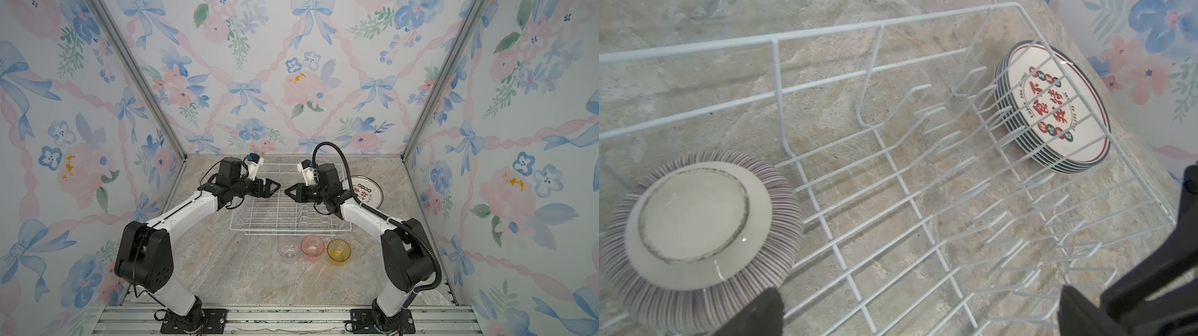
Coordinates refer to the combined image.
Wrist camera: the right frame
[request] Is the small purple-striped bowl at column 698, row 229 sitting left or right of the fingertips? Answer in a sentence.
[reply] I'm going with left.
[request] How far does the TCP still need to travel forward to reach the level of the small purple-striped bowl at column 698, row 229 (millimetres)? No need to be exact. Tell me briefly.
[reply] 54 mm from the fingertips.
